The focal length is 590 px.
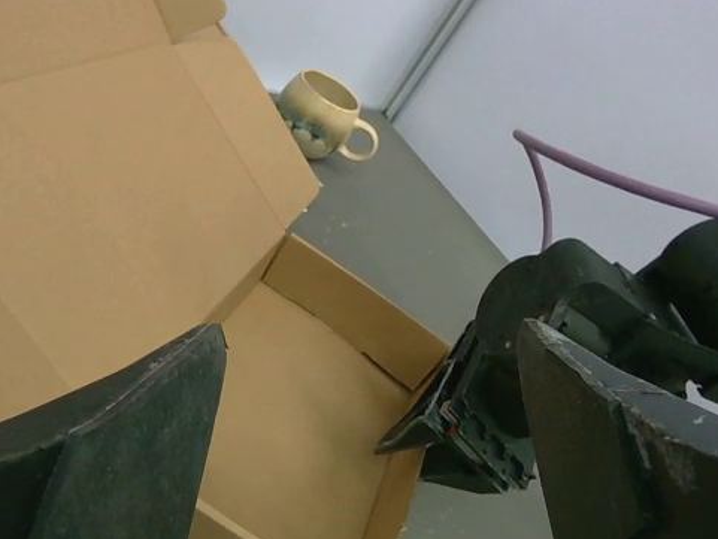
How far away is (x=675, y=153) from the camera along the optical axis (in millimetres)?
765

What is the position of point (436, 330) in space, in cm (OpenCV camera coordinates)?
(8.6, 6.8, 65.1)

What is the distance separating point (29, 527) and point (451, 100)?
99.9 centimetres

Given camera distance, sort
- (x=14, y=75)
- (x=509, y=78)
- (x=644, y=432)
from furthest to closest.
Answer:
(x=509, y=78) → (x=14, y=75) → (x=644, y=432)

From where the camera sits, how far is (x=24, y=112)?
337 millimetres

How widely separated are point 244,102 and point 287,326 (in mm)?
199

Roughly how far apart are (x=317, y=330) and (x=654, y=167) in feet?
1.766

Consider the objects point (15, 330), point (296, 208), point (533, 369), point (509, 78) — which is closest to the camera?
point (533, 369)

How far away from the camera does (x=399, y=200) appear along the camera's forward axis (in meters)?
0.818

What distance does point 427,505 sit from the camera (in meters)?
0.474

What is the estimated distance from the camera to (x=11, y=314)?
0.942 feet

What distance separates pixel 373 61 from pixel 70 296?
0.754m

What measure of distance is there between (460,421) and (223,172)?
258 millimetres

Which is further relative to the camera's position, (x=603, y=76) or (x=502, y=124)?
(x=502, y=124)

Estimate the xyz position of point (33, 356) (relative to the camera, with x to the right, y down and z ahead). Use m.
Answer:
(-0.162, 0.043, 0.289)

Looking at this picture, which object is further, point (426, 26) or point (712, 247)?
point (426, 26)

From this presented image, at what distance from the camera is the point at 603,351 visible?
0.296m

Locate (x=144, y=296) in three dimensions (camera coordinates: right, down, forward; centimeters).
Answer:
(-13.3, 1.7, 36.2)

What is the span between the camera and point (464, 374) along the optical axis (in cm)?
39.1

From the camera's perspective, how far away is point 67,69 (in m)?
0.374

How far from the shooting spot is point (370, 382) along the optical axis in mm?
535

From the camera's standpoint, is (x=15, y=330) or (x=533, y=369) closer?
(x=533, y=369)

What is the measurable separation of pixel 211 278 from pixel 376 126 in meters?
0.614
